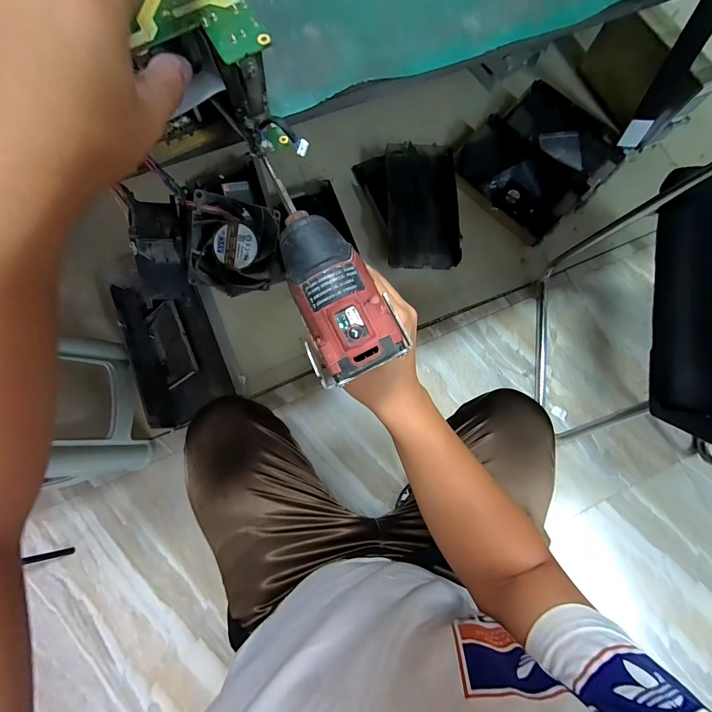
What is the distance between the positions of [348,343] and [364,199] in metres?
0.992

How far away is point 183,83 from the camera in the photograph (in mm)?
196

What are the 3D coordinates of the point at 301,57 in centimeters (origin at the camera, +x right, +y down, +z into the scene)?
(-4.5, -24.7, 26.9)

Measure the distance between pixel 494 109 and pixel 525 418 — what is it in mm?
1168

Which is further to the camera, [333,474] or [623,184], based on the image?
[623,184]

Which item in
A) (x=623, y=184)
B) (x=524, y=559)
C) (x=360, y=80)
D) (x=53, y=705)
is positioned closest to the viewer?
(x=360, y=80)

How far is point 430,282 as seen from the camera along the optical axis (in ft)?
3.206

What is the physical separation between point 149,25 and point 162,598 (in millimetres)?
1106

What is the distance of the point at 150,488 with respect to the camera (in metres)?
0.874

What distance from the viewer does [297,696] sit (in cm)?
22.2

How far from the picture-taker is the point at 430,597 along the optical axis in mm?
368

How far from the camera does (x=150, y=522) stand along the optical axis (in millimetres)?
865

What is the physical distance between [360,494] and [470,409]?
18.03 inches

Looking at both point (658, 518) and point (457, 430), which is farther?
point (658, 518)

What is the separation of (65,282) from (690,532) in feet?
6.106

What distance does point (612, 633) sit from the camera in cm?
24.2

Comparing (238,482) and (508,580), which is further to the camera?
(238,482)

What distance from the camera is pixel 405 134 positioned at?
1.083 meters

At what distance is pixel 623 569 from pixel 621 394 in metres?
0.465

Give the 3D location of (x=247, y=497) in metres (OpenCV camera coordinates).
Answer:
(-0.168, 0.219, 0.503)

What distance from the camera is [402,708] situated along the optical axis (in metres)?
0.212

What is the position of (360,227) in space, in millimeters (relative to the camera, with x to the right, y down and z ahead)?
(14, -422, 1070)

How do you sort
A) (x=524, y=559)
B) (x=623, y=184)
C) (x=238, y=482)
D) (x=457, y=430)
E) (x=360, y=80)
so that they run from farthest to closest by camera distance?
(x=623, y=184) → (x=457, y=430) → (x=238, y=482) → (x=524, y=559) → (x=360, y=80)
